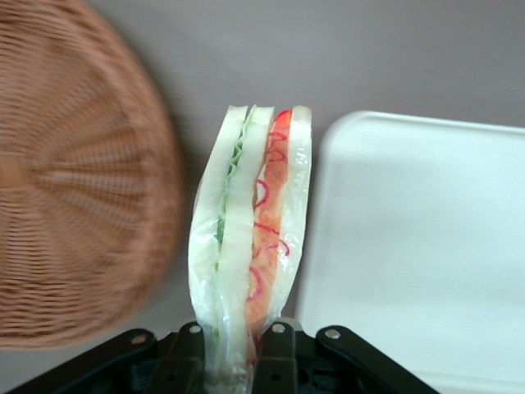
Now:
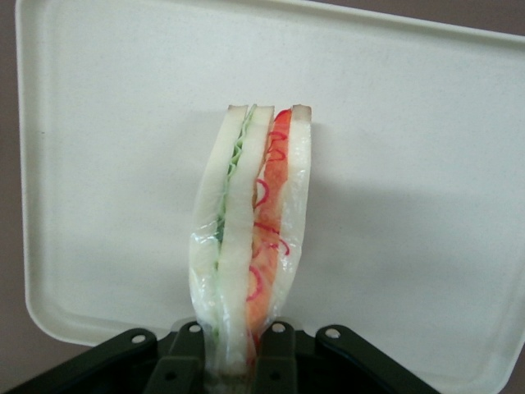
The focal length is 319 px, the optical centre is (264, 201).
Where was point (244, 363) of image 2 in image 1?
moved
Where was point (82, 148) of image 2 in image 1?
[351, 238]
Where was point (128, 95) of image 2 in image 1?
[395, 199]
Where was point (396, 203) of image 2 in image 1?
out of view
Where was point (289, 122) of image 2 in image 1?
moved
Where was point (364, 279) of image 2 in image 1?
out of view
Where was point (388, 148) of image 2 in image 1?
out of view
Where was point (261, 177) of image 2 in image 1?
moved
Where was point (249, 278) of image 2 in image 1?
moved
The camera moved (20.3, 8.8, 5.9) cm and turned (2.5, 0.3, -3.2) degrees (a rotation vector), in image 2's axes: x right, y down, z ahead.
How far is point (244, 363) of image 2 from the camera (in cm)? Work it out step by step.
In image 1: it moved, so can't triangulate
Depth by eye ≈ 11.0 cm
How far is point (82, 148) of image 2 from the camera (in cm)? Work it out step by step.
In image 1: (351, 238)
Lens distortion: small
With the camera's turn undone = (351, 238) rotated by (-2.5, -0.3, 3.2) degrees = (347, 257)
Disparity in x = 347 − 82 = 265 px
Pixels from centre = 347 − 264 = 83 px
Depth = (focal length × move right − pixels from centre × move ahead) ÷ disparity = (319 × 20.3 − 83 × 5.9) ÷ 265 = (6475.7 − 489.7) ÷ 265 = 5986 ÷ 265 = 22.6 cm
